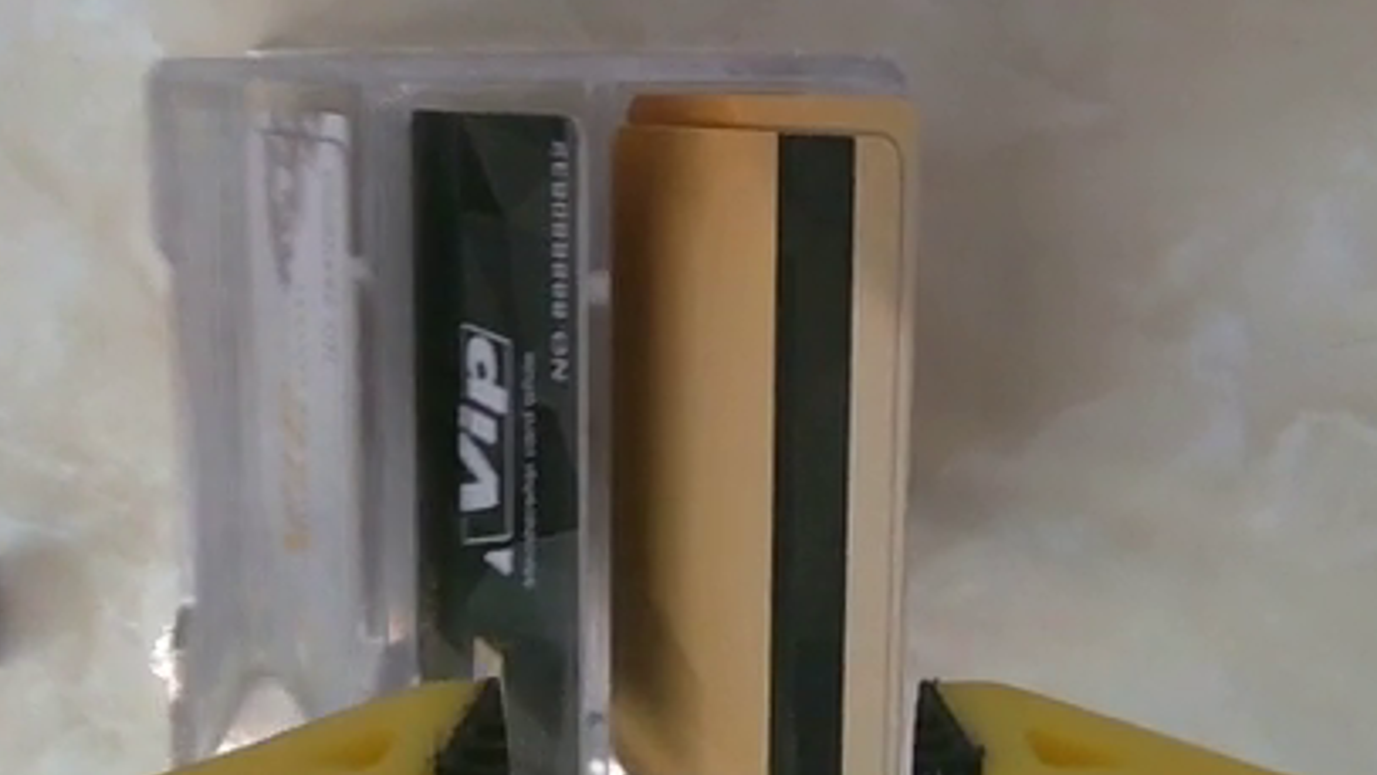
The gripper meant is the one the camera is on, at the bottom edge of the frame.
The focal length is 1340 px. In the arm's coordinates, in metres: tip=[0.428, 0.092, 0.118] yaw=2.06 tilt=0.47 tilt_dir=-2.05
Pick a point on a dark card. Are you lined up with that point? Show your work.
Dark card: at (488, 170)
Going straight down, the gripper lands at: (831, 561)
Gap right in the picture ≈ -0.044 m
Gap up in the picture ≈ 0.040 m
Picture right, in the arm's axes = (cos(yaw), sin(yaw)) = (cos(2.06), sin(2.06)) = (-0.470, 0.883)
Picture up, in the arm's axes = (-sin(yaw), cos(yaw)) = (-0.883, -0.470)
Move = gap right * picture right + gap up * picture up = -0.044 * (-0.470, 0.883) + 0.040 * (-0.883, -0.470) = (-0.015, -0.058) m
Goal = tip + move = (0.428, 0.092) + (-0.015, -0.058) = (0.413, 0.034) m
Distance to move = sqrt((-0.015)^2 + (-0.058)^2) = 0.060 m
Lined up (within 0.02 m)? 0.060 >= 0.02, so no
